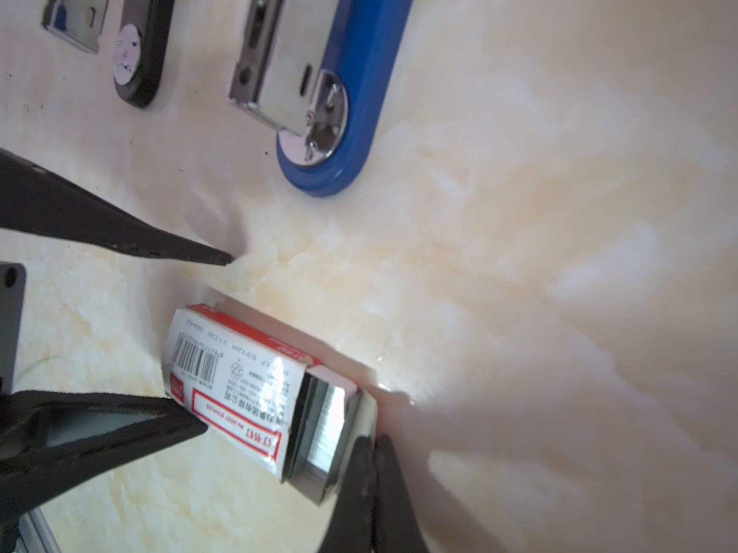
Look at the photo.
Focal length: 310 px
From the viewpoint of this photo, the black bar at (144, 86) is 16 centimeters away.
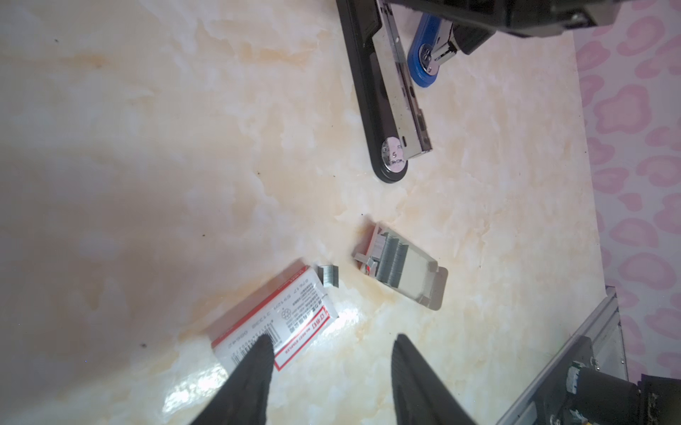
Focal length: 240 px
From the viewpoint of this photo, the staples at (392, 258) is 20 centimeters away.
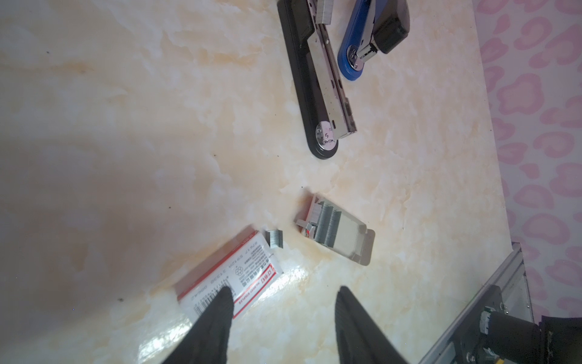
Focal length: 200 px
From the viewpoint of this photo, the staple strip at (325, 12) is 19 centimeters away.
